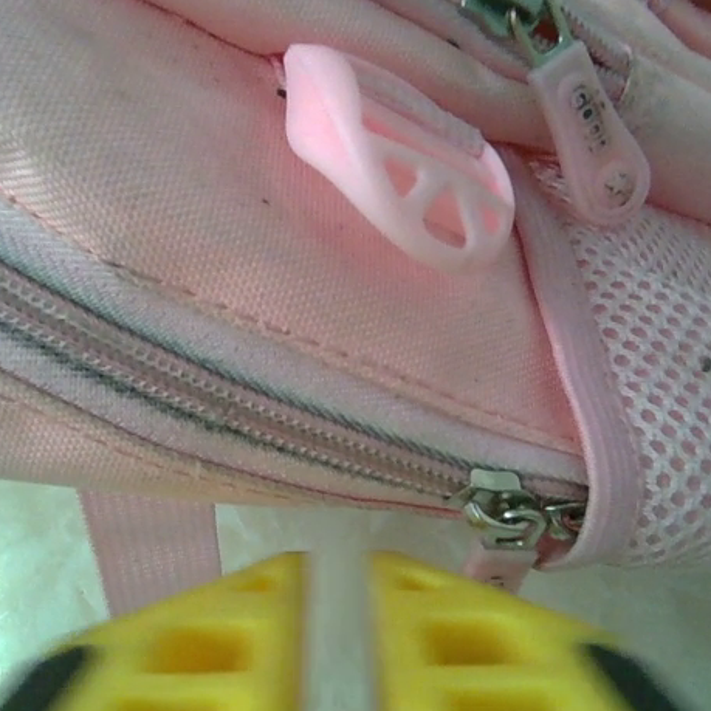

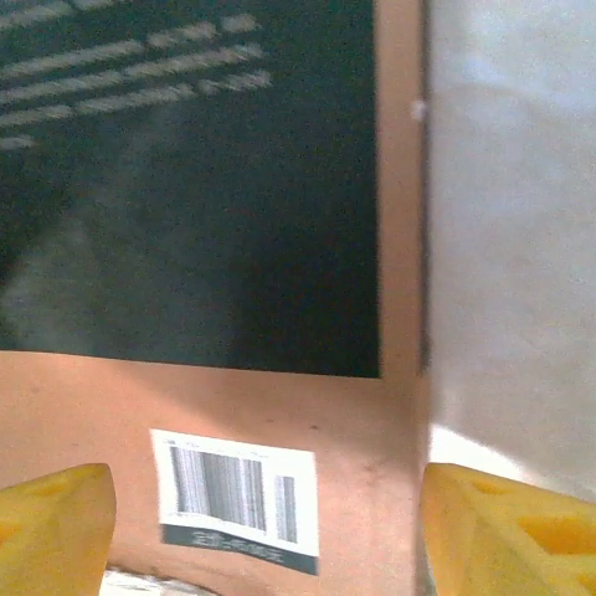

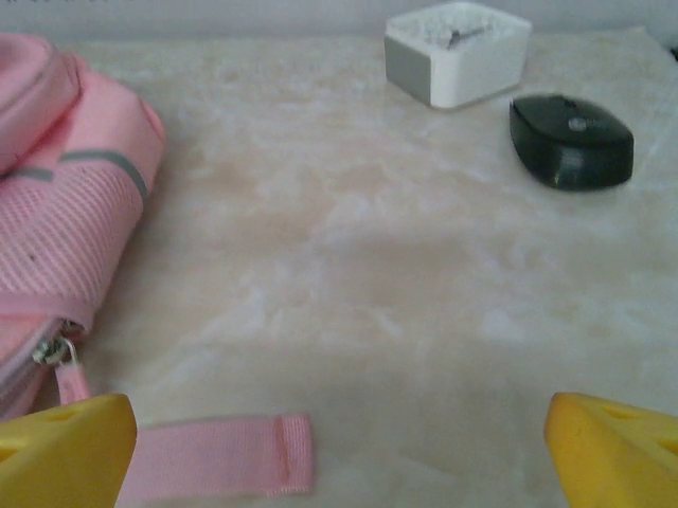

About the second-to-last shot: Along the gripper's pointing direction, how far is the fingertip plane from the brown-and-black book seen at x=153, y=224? Roughly 3.6 cm.
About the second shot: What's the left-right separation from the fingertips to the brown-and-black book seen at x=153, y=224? 2.5 cm left to line up with the brown-and-black book seen at x=153, y=224.
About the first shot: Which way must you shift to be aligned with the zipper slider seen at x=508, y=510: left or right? Right, judging by the image.
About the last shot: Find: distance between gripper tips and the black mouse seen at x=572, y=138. About 21.6 cm from the black mouse seen at x=572, y=138.
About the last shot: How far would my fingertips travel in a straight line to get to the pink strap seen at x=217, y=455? The fingertips are 8.7 cm from the pink strap seen at x=217, y=455.
